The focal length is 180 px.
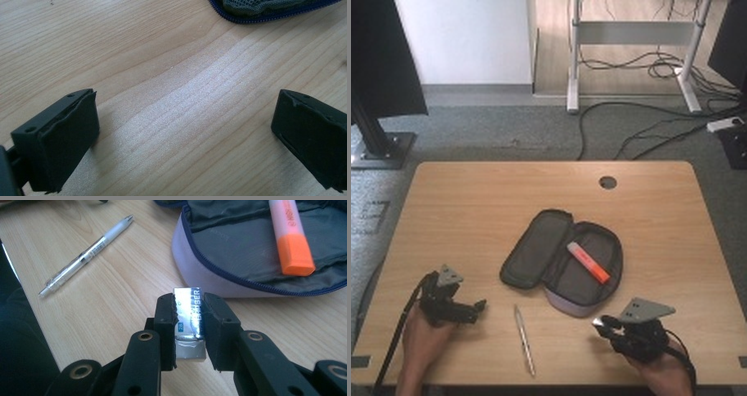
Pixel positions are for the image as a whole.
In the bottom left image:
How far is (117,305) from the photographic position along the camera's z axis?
0.171 m

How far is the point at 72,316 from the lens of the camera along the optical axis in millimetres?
168

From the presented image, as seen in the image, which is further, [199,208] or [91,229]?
[91,229]

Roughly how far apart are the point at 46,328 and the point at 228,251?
0.195m

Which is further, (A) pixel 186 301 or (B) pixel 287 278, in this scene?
(B) pixel 287 278

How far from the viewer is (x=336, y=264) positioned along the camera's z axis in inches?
6.57

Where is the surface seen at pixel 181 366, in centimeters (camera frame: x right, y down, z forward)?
(0.6, 5.3, 13.7)

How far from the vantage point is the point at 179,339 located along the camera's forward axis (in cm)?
8.9

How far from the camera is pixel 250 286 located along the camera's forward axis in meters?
0.136

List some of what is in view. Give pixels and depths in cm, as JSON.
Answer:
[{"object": "desk", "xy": [101, 310], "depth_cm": 16.9}, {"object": "orange highlighter", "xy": [291, 237], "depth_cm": 16.8}]

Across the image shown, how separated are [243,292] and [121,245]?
15.3cm

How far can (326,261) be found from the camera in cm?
16.6

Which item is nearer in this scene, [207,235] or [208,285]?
[208,285]

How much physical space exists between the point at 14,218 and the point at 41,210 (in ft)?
0.127

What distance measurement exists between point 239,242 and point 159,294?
0.108 meters

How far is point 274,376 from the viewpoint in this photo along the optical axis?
50 mm

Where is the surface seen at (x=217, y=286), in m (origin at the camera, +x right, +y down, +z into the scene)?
(0.037, -0.009, 0.148)

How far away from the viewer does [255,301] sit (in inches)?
6.47
